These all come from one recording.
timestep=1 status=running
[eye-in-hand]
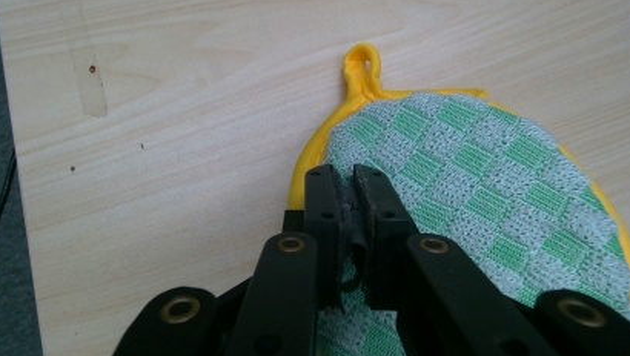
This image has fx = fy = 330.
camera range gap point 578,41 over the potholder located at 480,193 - 57 mm
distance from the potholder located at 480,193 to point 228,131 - 99 mm
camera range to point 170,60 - 147 mm
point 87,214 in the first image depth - 127 mm
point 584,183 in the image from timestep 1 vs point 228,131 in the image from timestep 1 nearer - point 584,183 in the image from timestep 1
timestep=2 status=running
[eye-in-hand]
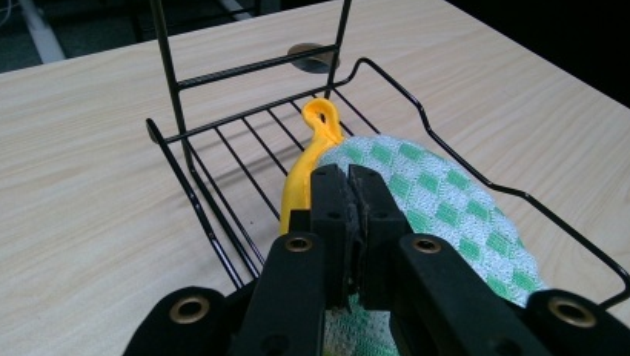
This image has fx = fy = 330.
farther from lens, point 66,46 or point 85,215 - point 66,46
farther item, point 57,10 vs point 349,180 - point 57,10
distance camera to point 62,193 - 191 mm
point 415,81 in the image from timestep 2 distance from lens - 313 mm
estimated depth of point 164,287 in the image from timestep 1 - 122 mm
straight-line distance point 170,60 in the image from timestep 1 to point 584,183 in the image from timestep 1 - 166 mm
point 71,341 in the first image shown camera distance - 116 mm
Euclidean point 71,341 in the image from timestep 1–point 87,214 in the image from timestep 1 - 45 mm
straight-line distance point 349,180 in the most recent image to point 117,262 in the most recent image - 135 mm
